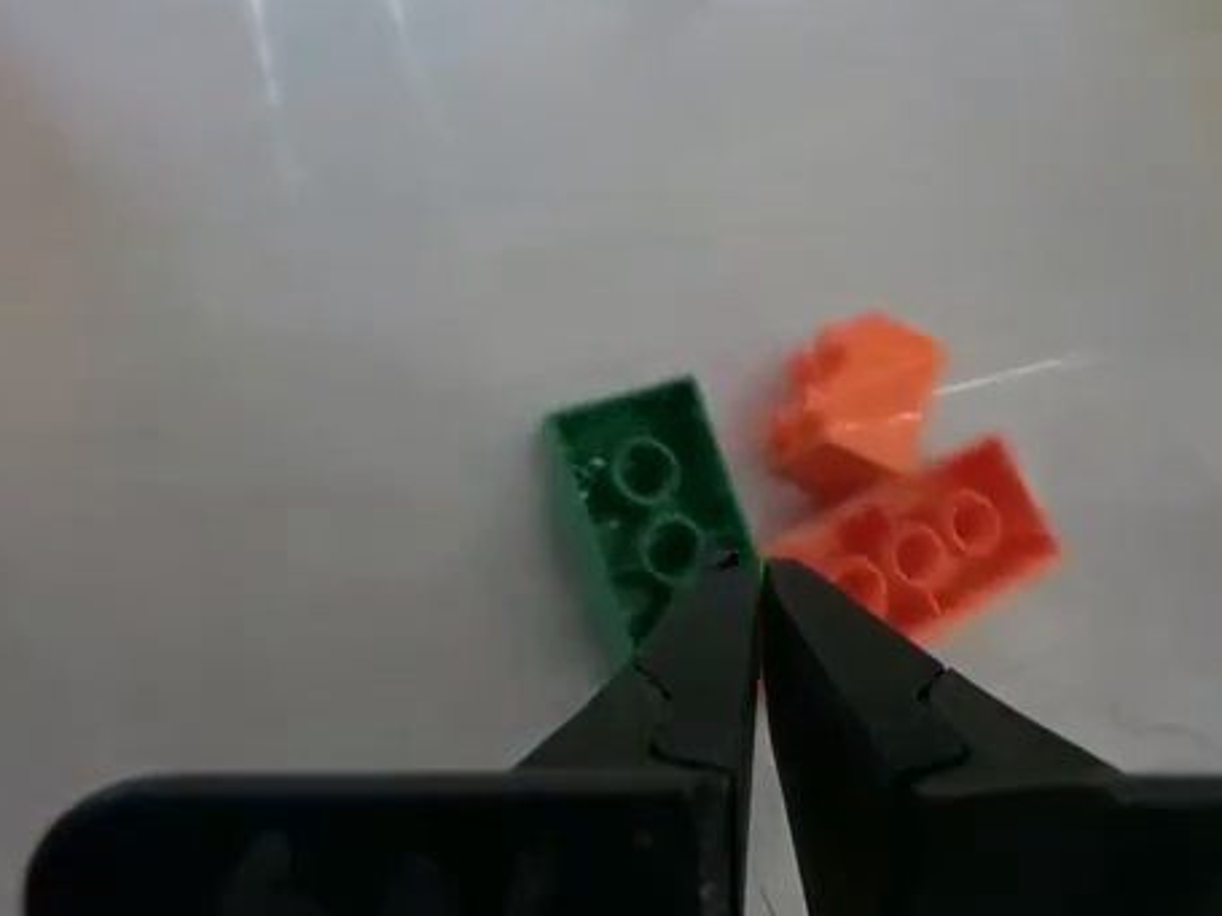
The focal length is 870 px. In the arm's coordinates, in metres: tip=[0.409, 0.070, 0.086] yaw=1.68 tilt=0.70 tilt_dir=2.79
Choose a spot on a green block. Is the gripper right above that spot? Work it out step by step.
Green block: at (651, 498)
Where the gripper would land: (603, 626)
Offset right in the image ≈ 0.006 m
Offset up in the image ≈ 0.025 m
Image right, in the arm's axes = (cos(yaw), sin(yaw)) = (cos(1.68), sin(1.68)) = (-0.109, 0.994)
Image up, in the arm's axes = (-sin(yaw), cos(yaw)) = (-0.994, -0.109)
Move = offset right * image right + offset up * image up = 0.006 * (-0.109, 0.994) + 0.025 * (-0.994, -0.109) = (-0.026, 0.003) m
Target = tip + move = (0.409, 0.070) + (-0.026, 0.003) = (0.383, 0.073) m
Distance to move = sqrt((-0.026)^2 + 0.003^2) = 0.026 m
Lined up (within 0.02 m)? 0.026 >= 0.02, so no
